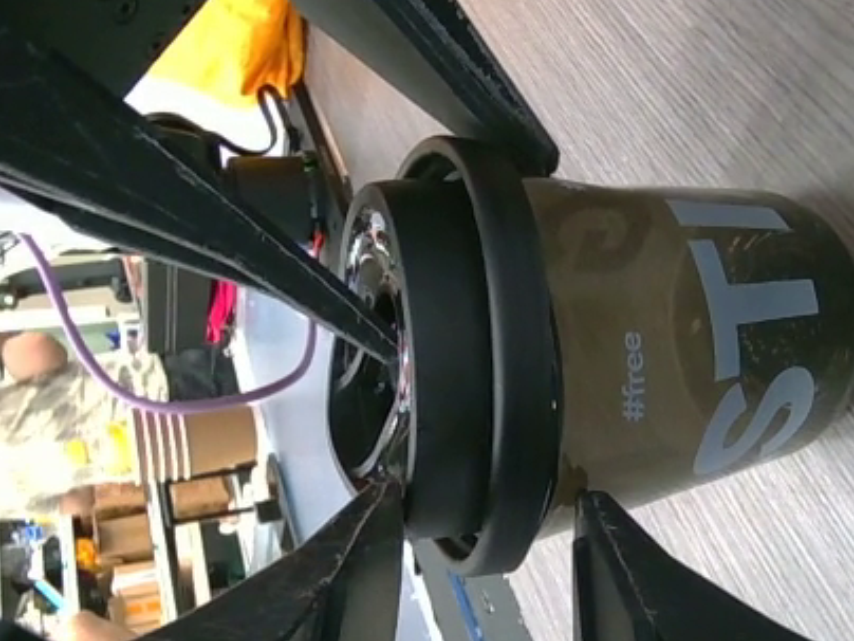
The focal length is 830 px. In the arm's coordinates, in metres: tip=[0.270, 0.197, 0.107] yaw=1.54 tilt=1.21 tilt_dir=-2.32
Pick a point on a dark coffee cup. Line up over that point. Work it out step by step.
Dark coffee cup: at (732, 345)
Spot straight below the gripper: (486, 507)
Offset right in the picture ≈ 0.008 m
Offset up in the picture ≈ 0.028 m
Picture right, in the arm's axes = (cos(yaw), sin(yaw)) = (cos(1.54), sin(1.54)) = (0.031, 1.000)
Picture up, in the arm's axes = (-sin(yaw), cos(yaw)) = (-1.000, 0.031)
Move = offset right × picture right + offset up × picture up = 0.008 × (0.031, 1.000) + 0.028 × (-1.000, 0.031) = (-0.028, 0.009) m
New position = tip + move = (0.270, 0.197) + (-0.028, 0.009) = (0.242, 0.206) m
Length of the move = √((-0.028)² + 0.009²) = 0.029 m
Lined up already (within 0.02 m)? 0.029 ≥ 0.02, so no
